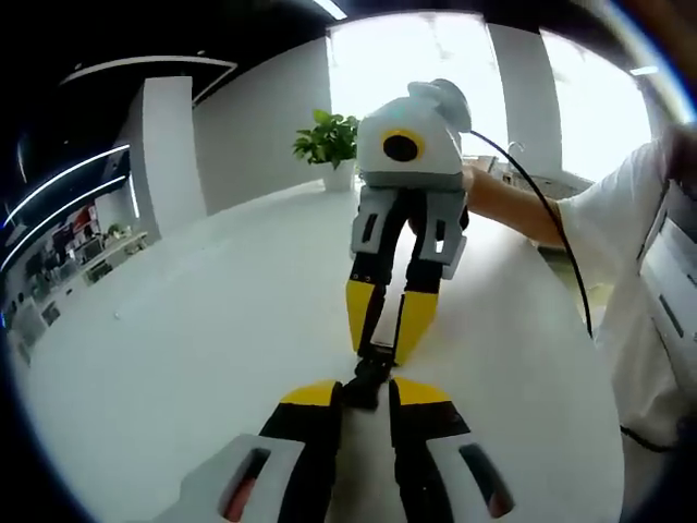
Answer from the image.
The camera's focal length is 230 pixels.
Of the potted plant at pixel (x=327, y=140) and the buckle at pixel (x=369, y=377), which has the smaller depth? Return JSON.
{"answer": "buckle"}
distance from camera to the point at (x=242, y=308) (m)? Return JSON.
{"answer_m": 0.224}
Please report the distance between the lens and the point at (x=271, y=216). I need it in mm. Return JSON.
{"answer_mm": 623}
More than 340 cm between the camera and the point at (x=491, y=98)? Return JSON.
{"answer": false}
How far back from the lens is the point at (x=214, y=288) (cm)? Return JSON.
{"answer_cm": 27.0}
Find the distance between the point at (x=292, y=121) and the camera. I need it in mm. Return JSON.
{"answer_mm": 2154}
